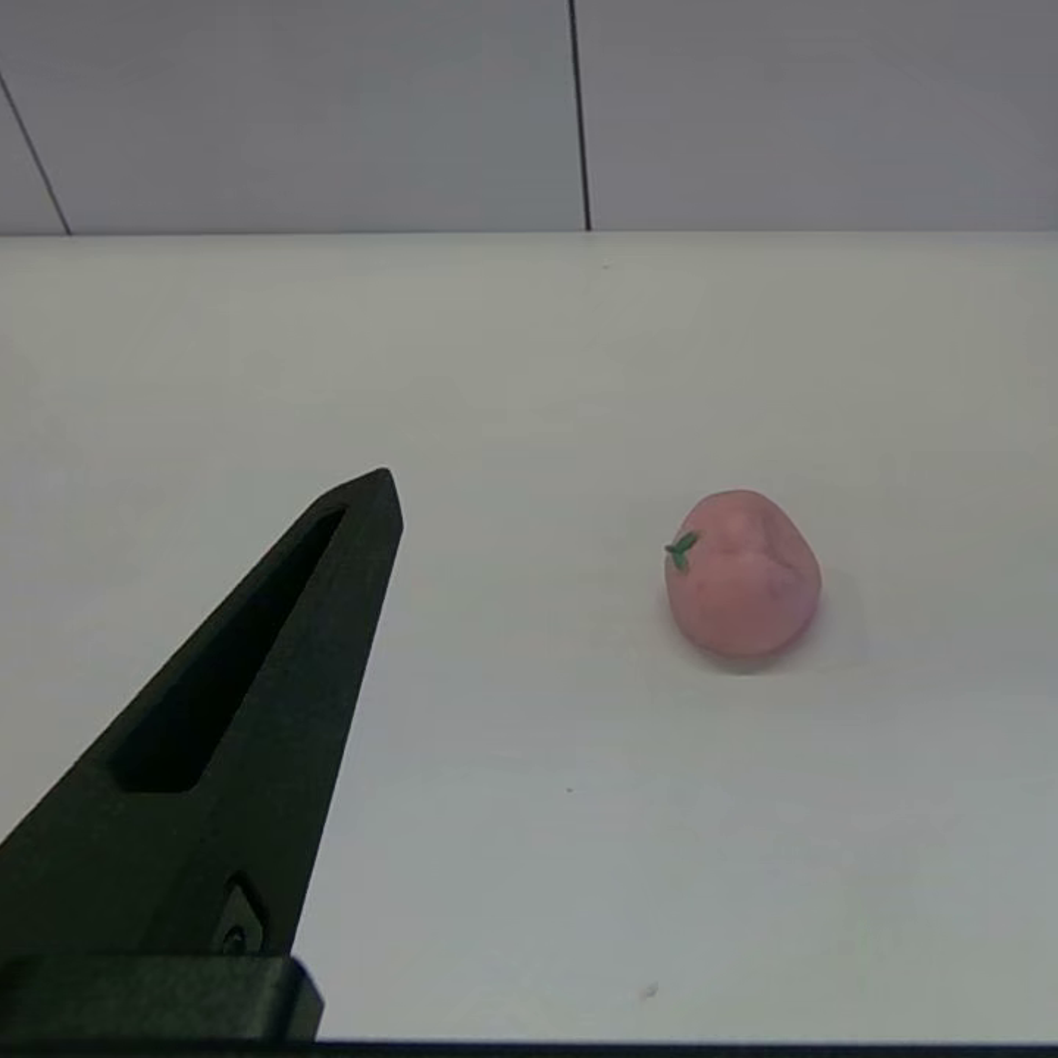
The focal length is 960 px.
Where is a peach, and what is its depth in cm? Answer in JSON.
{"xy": [745, 575], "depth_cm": 44.0}
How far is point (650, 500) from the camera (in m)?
0.553
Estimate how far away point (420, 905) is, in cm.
37.5
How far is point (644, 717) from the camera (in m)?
0.443
